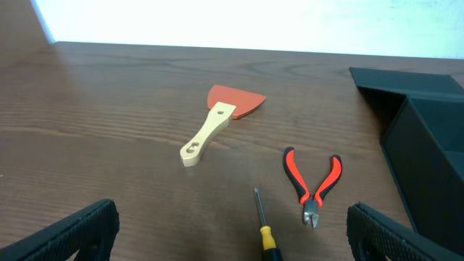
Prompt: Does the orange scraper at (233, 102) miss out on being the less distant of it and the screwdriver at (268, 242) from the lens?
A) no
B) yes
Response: B

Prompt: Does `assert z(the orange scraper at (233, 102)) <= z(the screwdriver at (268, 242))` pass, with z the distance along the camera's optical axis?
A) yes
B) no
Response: B

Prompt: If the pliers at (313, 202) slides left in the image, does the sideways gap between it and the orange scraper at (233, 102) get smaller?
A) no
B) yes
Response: B

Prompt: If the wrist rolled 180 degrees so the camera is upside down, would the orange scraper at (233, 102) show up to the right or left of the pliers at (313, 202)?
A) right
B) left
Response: A

